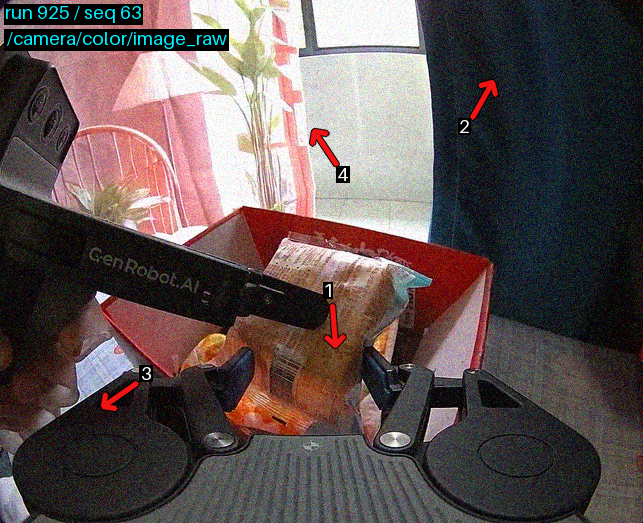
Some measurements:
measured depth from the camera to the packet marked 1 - 130 mm
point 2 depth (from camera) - 225 mm
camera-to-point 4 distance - 1825 mm
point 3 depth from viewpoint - 64 mm
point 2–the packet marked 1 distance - 322 mm
